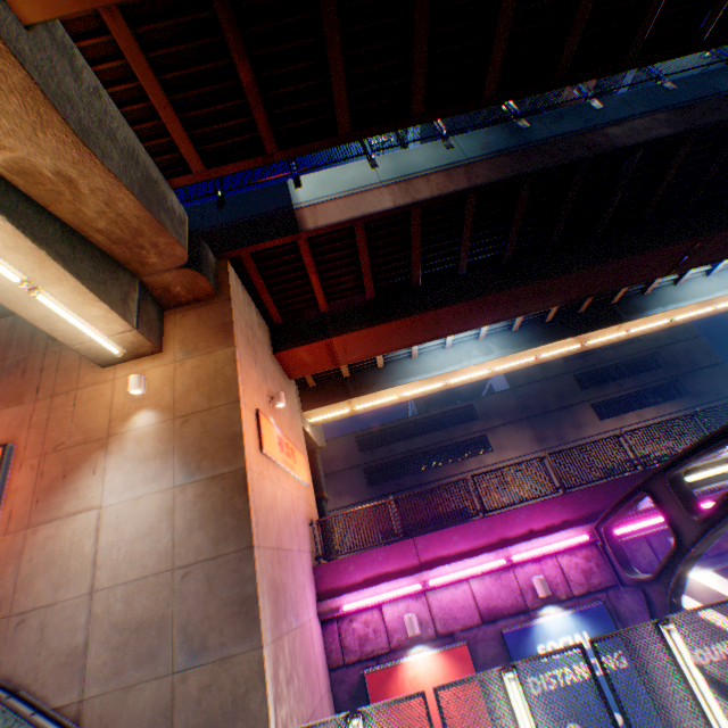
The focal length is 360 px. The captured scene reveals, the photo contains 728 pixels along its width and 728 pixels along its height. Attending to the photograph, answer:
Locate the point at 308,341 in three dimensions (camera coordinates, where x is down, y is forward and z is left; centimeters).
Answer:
(-79, 1292, 196)

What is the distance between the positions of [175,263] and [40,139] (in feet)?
11.6

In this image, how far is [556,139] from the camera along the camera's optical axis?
11352mm

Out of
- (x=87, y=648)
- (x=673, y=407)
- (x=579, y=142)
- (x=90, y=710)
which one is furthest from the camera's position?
(x=673, y=407)

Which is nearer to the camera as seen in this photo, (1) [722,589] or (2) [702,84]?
(1) [722,589]

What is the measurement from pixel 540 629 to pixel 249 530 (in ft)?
24.9

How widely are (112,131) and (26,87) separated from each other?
1.72m

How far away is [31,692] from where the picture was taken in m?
5.99

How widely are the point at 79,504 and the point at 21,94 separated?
23.1 feet

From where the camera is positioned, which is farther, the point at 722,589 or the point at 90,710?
the point at 722,589

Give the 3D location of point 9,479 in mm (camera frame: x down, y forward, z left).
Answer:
(2482, 7824, 7616)

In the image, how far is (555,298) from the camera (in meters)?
14.4

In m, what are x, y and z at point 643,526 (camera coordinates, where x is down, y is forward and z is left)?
(4.00, 8.98, -6.89)

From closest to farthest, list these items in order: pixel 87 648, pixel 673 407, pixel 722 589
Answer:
pixel 87 648 < pixel 722 589 < pixel 673 407

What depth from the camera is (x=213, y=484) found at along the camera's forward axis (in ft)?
24.0

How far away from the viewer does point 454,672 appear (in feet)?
28.5

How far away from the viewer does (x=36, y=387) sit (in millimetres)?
8898

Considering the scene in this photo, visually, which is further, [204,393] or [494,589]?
[494,589]

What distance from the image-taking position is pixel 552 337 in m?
18.0

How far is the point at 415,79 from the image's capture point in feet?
25.8

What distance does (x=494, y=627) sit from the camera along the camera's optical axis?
9.12 m

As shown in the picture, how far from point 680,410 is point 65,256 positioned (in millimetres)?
41334

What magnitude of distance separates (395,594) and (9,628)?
7.85 m
